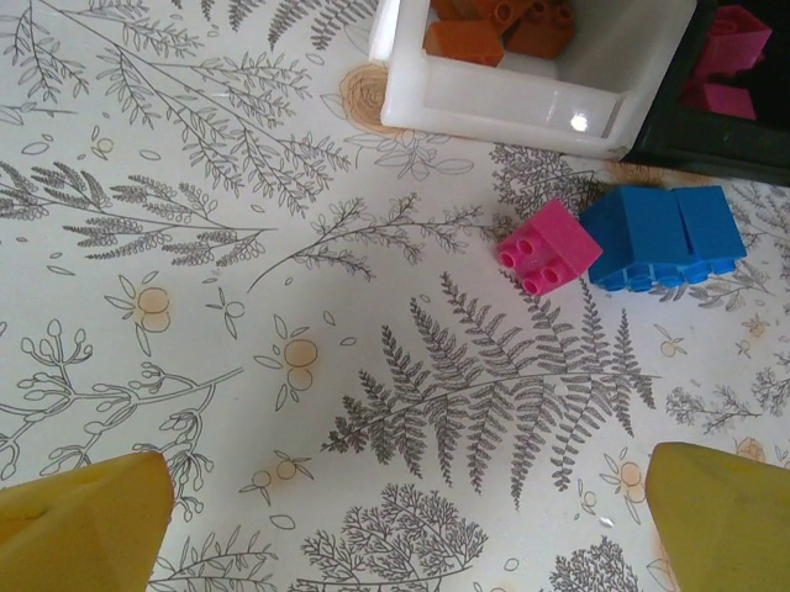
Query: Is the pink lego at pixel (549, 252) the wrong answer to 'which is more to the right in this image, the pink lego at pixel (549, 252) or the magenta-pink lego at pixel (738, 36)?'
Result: yes
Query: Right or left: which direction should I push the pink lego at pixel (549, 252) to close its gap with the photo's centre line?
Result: left
